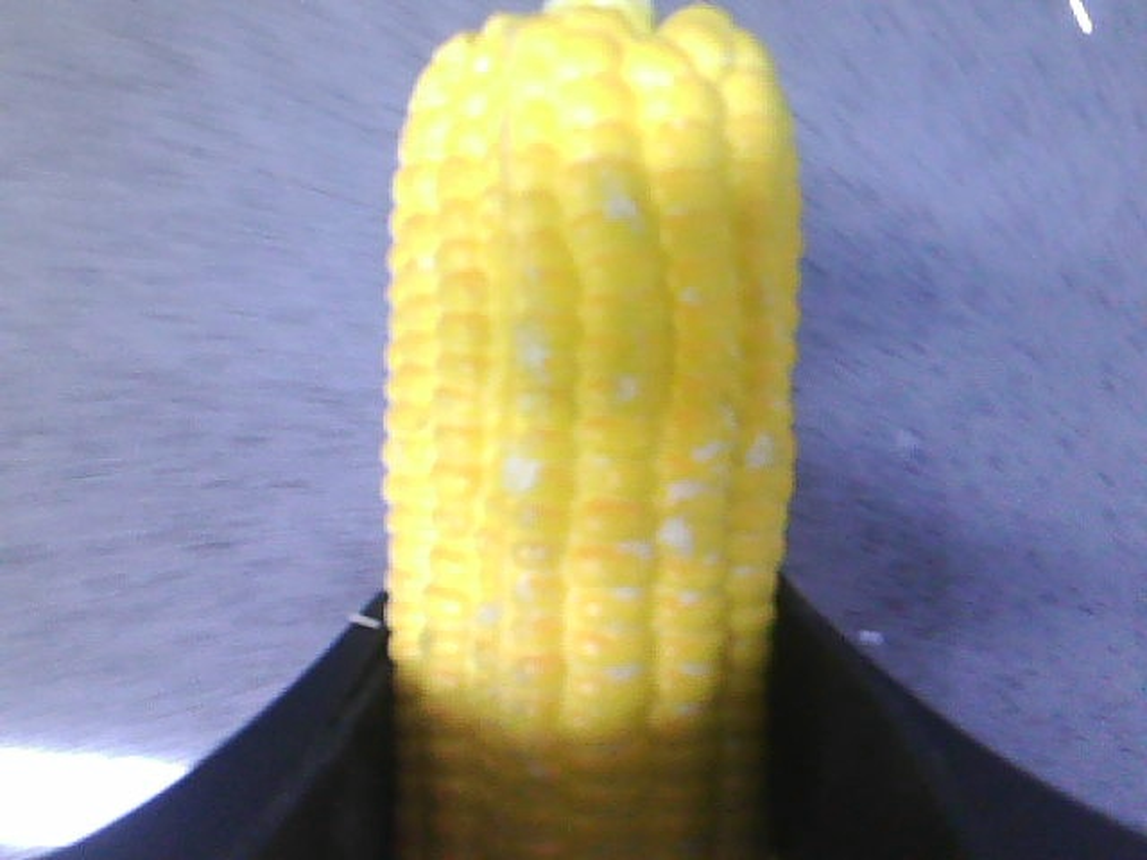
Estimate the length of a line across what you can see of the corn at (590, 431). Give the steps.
True size ~ 4.9 cm
Opposite edges: (386, 425), (793, 438)
Size in pixels = sqrt((793 - 386)**2 + (438 - 425)**2) = 407 px
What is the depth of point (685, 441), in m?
0.095
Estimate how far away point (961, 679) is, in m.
0.224
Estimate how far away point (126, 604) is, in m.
0.218
